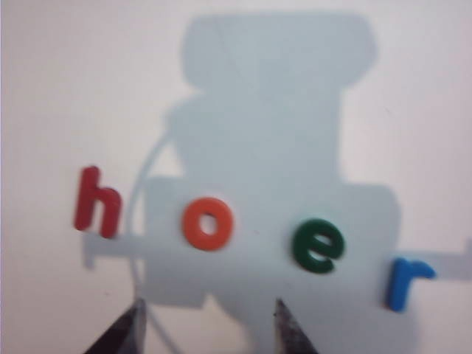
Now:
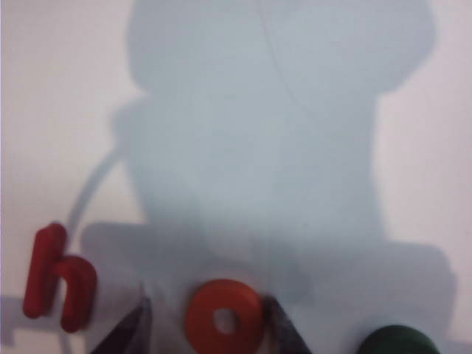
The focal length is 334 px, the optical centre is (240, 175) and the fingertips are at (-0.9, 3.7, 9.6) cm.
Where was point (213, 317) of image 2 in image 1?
[199, 218]
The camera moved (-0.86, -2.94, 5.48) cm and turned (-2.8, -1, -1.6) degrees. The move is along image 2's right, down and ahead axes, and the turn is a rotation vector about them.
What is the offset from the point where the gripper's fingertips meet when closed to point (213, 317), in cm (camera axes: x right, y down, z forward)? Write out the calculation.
Match in image 1: (199, 218)
Lens distortion: small
Corrected for the turn = (199, 218) rotated by (2.8, 1, 1.6) degrees = (204, 200)
Shift in y = 200 - 317 = -117 px
Pixels from centre = 200 - 175 = 25 px
Depth = (focal length · move down - pixels from centre · move ahead) / shift = (334 · (-2.94) - 25 · 5.48) / (-117) = (-981.96 - 137) / (-117) = -1118.96 / (-117) = 9.6 cm
Right of the camera = (x - centre x) · depth / focal length = (213 - 240) · 9.6 / 334 = -0.8 cm
Down from the camera = (y - centre y) · depth / focal length = (317 - 175) · 9.6 / 334 = 4.1 cm
Offset = (right, down, depth) - fingertips = (-0.8, 4.1, 9.6) - (-0.9, 3.7, 9.6) = (0.1, 0.4, 0.0) cm
Between the fingers? yes
